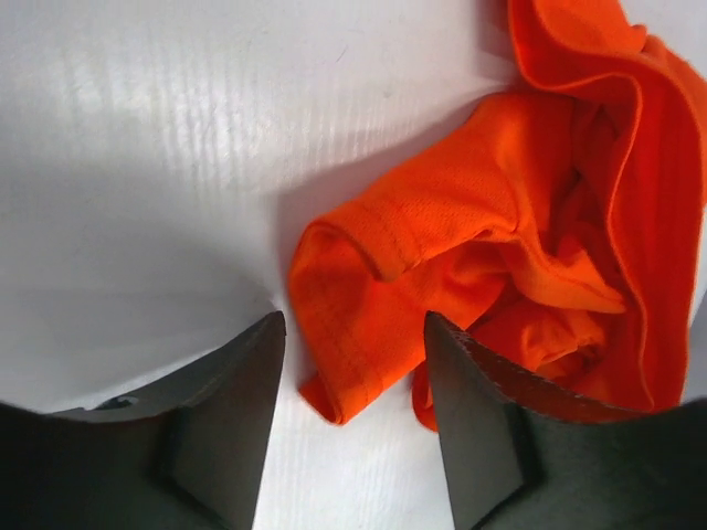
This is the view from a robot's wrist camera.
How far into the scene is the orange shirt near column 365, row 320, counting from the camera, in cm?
16.0 centimeters
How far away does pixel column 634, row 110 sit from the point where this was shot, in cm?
15.3 centimeters
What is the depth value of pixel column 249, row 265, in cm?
13.6 centimeters
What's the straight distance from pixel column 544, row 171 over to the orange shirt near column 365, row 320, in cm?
9.7 centimeters
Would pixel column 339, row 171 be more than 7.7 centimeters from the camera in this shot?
Yep
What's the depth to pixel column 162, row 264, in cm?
11.9 centimeters
